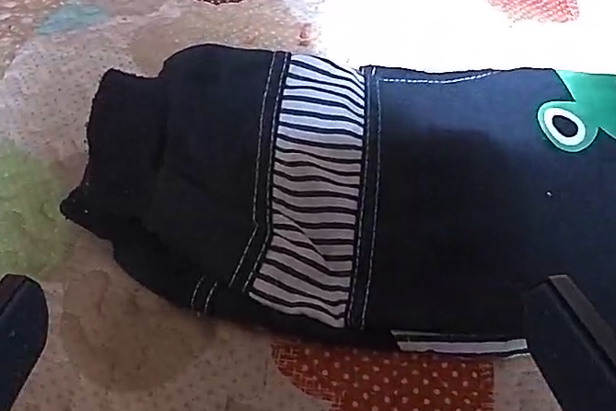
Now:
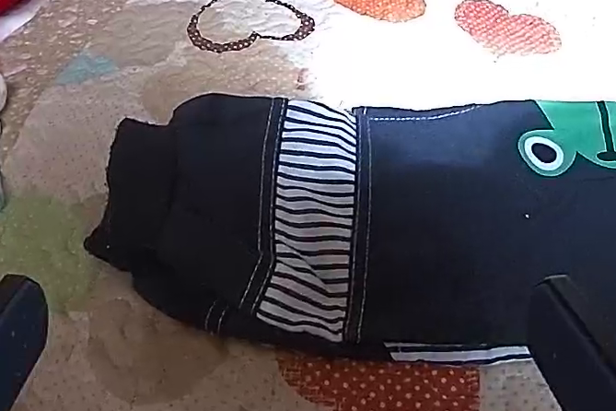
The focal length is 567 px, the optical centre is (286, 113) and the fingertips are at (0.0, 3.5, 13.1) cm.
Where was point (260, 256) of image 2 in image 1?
[255, 227]
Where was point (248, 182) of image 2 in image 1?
[243, 144]
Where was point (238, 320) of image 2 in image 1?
[228, 299]
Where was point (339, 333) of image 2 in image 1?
[340, 317]
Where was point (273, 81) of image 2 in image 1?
[273, 36]
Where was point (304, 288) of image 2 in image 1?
[303, 265]
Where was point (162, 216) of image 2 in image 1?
[148, 179]
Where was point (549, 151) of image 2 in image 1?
[570, 125]
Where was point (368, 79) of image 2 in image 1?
[377, 38]
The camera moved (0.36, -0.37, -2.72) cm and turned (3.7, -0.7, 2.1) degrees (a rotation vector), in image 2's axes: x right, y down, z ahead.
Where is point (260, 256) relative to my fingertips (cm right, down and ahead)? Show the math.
Same point in image 1: (255, 227)
Lens distortion: too large to triangulate
Depth by eye ≈ 23.5 cm
Right of the camera ≈ -1.1 cm
Down from the camera ≈ 6.1 cm
Offset = (right, down, depth) - fingertips = (-1.1, 6.1, 23.5) - (0.0, 3.5, 13.1) = (-1.1, 2.6, 10.4) cm
Would the fingertips close on that exact spot? no
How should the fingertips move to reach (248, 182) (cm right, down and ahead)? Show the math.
Same point in image 1: (243, 144)
Lens distortion: small
With the camera's turn undone = (243, 144) rotated by (-3.7, 0.7, -2.1) degrees = (252, 182)
Disparity in x = 252 - 248 = 4 px, too small to triangulate
Depth by eye ≈ 25.7 cm
Right of the camera = (x - centre x) · depth / focal length = (248 - 286) · 25.7 / 567 = -1.7 cm
Down from the camera = (y - centre y) · depth / focal length = (182 - 113) · 25.7 / 567 = 3.1 cm
Offset = (right, down, depth) - fingertips = (-1.7, 3.1, 25.7) - (0.0, 3.5, 13.1) = (-1.7, -0.4, 12.6) cm
Would the fingertips close on that exact spot? no
